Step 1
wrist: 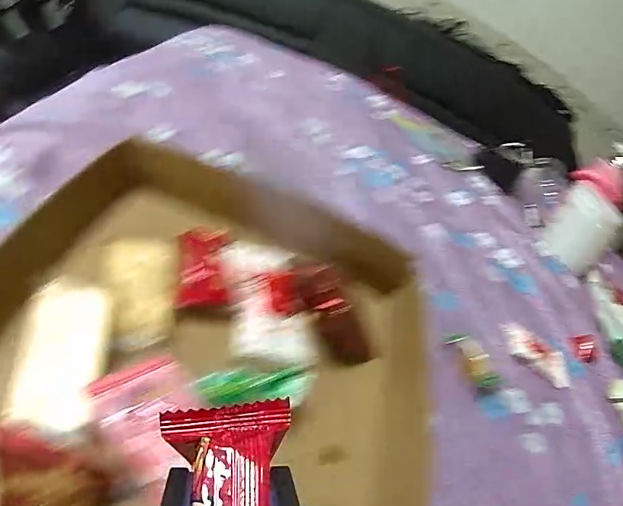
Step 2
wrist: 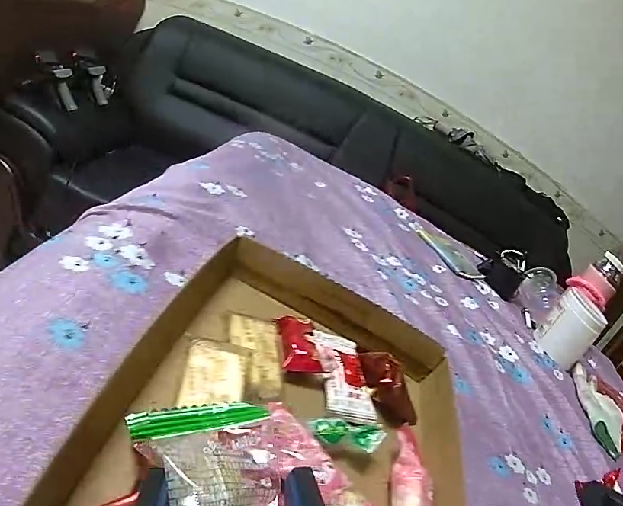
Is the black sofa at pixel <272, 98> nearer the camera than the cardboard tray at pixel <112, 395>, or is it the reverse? cardboard tray
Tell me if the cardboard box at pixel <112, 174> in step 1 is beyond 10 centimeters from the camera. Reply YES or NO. YES
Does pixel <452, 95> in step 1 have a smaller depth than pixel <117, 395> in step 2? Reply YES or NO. NO
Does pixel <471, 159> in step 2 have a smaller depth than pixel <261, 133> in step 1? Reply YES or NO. NO
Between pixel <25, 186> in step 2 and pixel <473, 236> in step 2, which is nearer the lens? pixel <25, 186> in step 2
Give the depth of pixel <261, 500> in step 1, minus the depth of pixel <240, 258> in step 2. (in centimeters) -28.6
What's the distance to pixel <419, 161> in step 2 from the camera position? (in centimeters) 165.4
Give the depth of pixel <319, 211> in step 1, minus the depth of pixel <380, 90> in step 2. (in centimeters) -149.5
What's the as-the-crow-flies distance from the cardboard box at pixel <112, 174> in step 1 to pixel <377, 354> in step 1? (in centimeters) 19.6
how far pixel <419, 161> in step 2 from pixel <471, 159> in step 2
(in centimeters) 23.9
